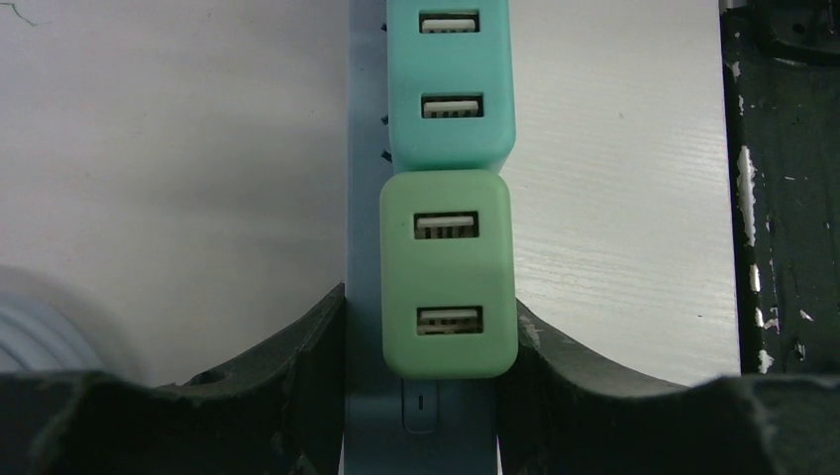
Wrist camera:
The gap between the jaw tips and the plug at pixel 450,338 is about 2.6 in.
